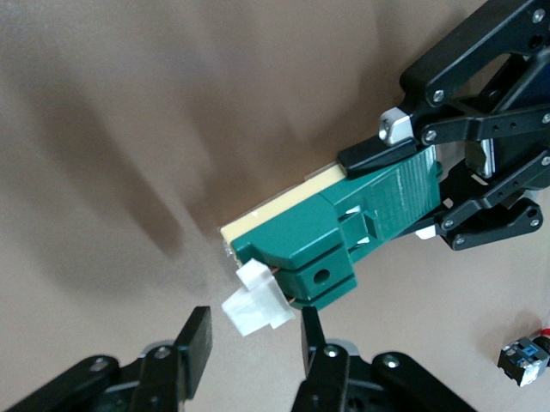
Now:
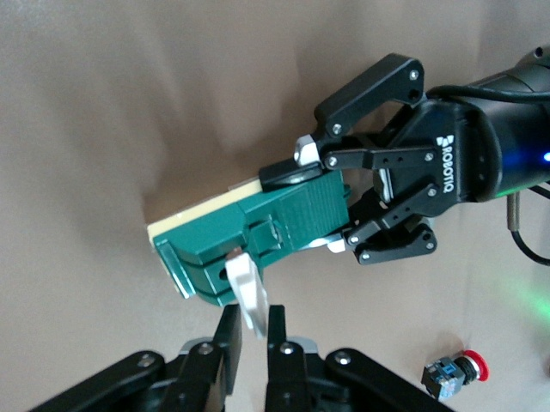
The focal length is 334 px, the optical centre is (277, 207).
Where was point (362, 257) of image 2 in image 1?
[456, 242]
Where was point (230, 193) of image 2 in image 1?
[308, 184]
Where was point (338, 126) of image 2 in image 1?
[439, 92]
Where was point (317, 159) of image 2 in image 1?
[411, 135]
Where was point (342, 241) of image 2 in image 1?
[433, 226]
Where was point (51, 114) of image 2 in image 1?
[112, 112]
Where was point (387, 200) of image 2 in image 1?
[487, 175]
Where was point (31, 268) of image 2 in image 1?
[103, 286]
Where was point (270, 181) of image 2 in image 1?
[356, 166]
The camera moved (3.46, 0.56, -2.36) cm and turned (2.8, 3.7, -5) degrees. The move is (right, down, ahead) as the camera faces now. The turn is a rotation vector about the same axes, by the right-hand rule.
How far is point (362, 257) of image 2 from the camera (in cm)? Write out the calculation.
In image 1: (456, 242)
Lens distortion: small
Corrected for the turn = (456, 242) rotated by (-2.8, -3.7, 5) degrees = (426, 271)
Disparity in x = 426 - 362 = 64 px
Pixels from centre = 426 - 277 = 149 px
Depth = (focal length * move right - pixels from centre * move ahead) / disparity = (334 * 3.46 - 149 * (-2.36)) / 64 = (1155.64 - (-351.64)) / 64 = 1507.28 / 64 = 23.6 cm
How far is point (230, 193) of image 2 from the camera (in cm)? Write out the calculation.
In image 1: (308, 184)
Lens distortion: small
Corrected for the turn = (308, 184) rotated by (-2.8, -3.7, 5) degrees = (287, 202)
Disparity in x = 287 - 230 = 57 px
Pixels from centre = 287 - 277 = 10 px
Depth = (focal length * move right - pixels from centre * move ahead) / disparity = (334 * 3.46 - 10 * (-2.36)) / 57 = (1155.64 - (-23.6)) / 57 = 1179.24 / 57 = 20.7 cm
